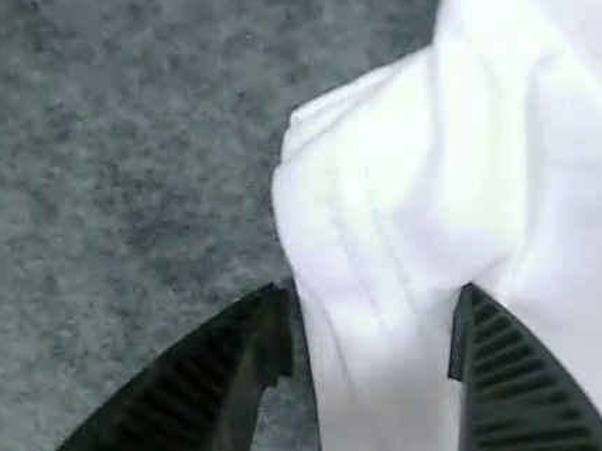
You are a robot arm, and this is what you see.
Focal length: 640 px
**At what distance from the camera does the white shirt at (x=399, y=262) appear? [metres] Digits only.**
0.115

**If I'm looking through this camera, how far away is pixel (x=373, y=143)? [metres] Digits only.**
0.105

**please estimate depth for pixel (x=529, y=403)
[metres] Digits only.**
0.091

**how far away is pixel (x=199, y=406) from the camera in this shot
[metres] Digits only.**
0.099

